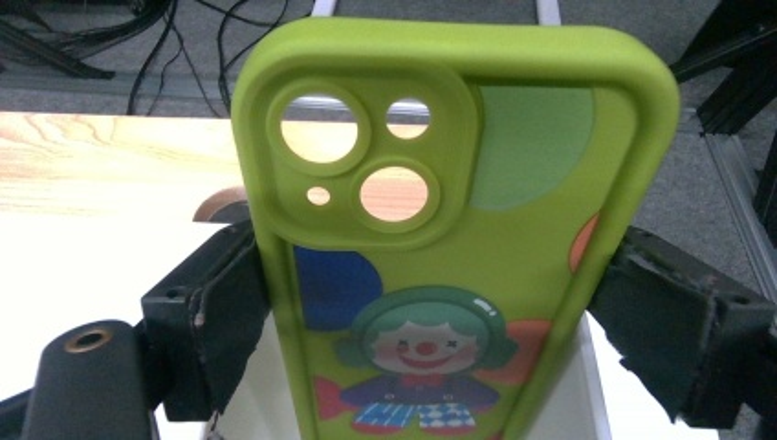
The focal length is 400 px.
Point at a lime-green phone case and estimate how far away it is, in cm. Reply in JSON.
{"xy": [429, 294], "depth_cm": 8.6}
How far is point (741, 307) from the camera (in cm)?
6.1
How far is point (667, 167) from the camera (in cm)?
103.6
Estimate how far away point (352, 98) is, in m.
0.063
